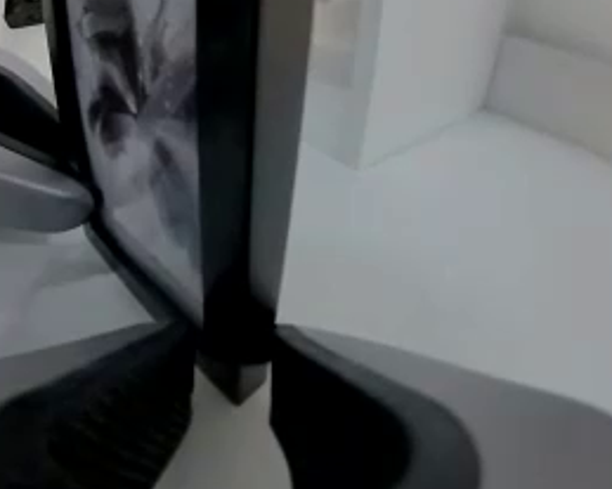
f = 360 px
The distance from the camera to the spot at column 31, row 150 is 10.9 cm.
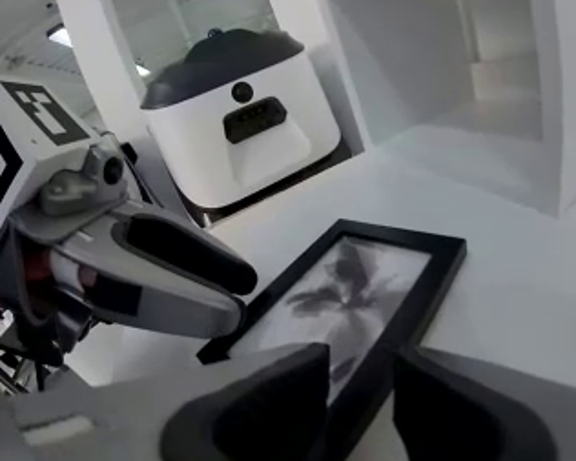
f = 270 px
The distance from the camera to the spot at column 367, row 19 is 29.6 cm.
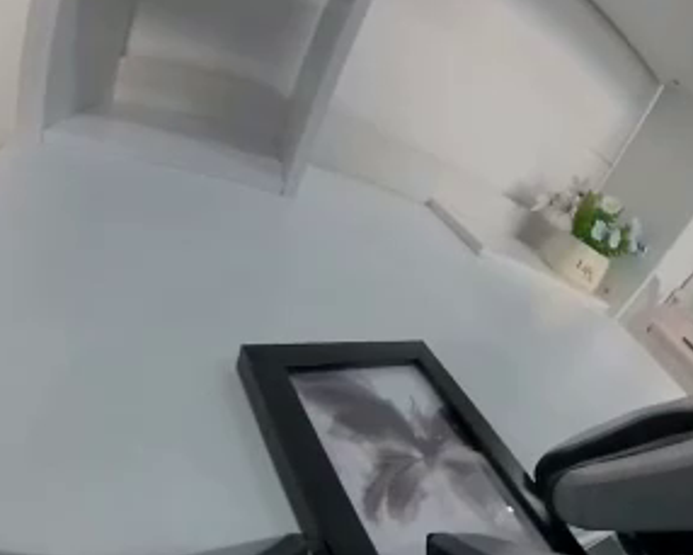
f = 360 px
The distance from the camera to the spot at column 262, row 117 is 58.8 cm.
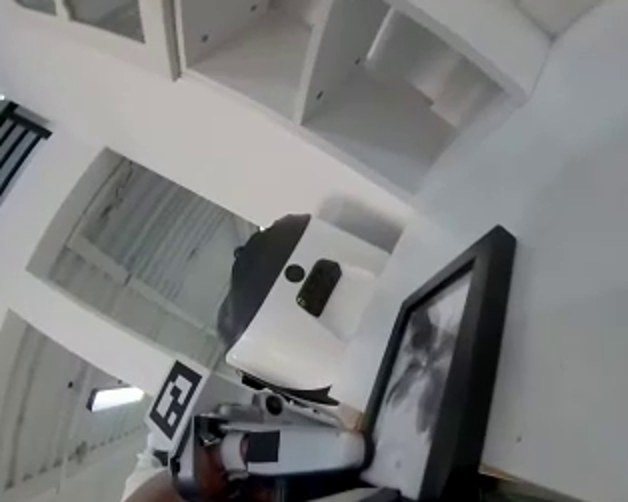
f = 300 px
The distance from the camera to the spot at column 377, row 197 is 105.4 cm.
